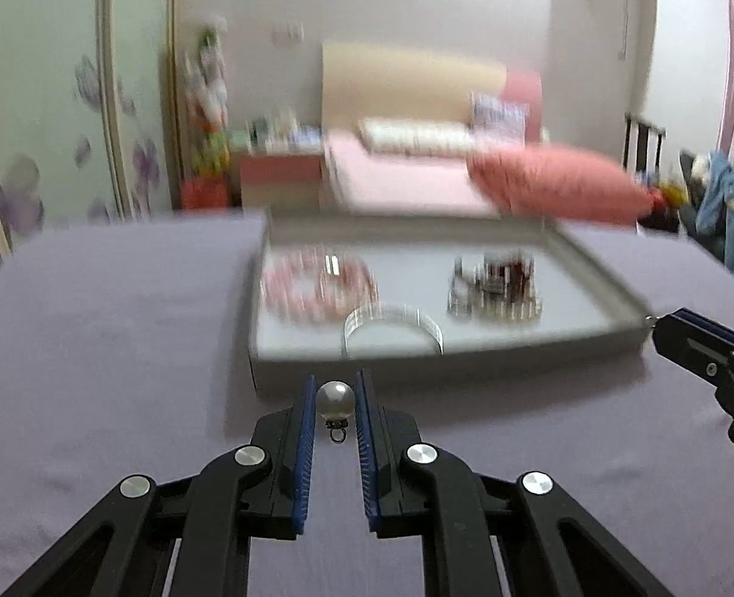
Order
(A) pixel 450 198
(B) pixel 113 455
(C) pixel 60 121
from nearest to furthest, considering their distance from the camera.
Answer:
1. (B) pixel 113 455
2. (C) pixel 60 121
3. (A) pixel 450 198

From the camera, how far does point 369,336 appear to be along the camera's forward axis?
0.853 ft

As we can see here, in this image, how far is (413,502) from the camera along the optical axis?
0.07 m

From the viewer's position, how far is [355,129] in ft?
6.58

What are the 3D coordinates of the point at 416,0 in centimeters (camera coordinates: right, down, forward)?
(32.9, -172.1, 167.1)

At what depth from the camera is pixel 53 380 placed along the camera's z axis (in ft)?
0.61

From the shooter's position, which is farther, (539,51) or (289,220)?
(539,51)

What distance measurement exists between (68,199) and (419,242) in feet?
3.70

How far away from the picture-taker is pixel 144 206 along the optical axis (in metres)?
1.48

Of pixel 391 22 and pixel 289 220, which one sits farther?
pixel 391 22

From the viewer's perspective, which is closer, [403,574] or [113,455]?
[403,574]

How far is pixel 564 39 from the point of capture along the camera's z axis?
6.158 ft

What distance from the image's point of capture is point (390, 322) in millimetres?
277

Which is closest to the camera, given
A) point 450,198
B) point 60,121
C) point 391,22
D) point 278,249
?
point 278,249

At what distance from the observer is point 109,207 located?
1166mm

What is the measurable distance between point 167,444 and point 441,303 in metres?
0.22

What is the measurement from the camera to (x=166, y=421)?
18.3 cm

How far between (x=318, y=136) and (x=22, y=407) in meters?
2.01

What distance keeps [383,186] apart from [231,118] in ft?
3.77

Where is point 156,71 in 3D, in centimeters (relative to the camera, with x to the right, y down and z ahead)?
(-103.9, -114.6, 142.1)

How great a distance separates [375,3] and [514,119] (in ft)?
3.54

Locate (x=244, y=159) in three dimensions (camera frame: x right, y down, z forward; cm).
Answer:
(-61.7, -71.4, 176.0)

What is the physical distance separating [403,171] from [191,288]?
1.43m
